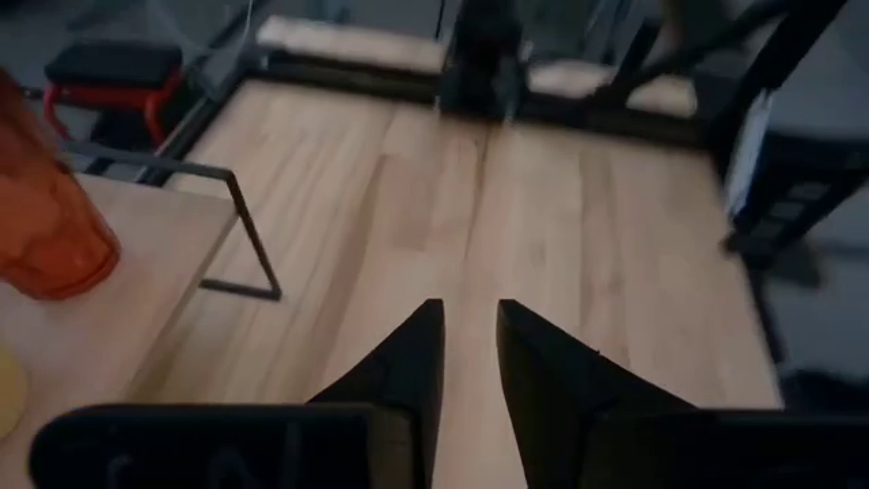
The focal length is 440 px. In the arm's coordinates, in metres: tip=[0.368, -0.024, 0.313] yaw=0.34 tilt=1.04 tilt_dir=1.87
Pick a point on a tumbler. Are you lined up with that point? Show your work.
Tumbler: at (49, 223)
Where the gripper would land, going straight down: below the picture
Error right in the picture ≈ -0.238 m
Error up in the picture ≈ 0.125 m
Picture right, in the arm's axes = (cos(yaw), sin(yaw)) = (cos(0.34), sin(0.34)) = (0.943, 0.333)
Picture up, in the arm's axes = (-sin(yaw), cos(yaw)) = (-0.333, 0.943)
Move = error right × picture right + error up × picture up = -0.238 × (0.943, 0.333) + 0.125 × (-0.333, 0.943) = (-0.266, 0.039) m
Goal = tip + move = (0.368, -0.024) + (-0.266, 0.039) = (0.102, 0.015) m
Distance to move = √((-0.266)² + 0.039²) = 0.269 m
Lined up (within 0.02 m)? 0.269 ≥ 0.02, so no
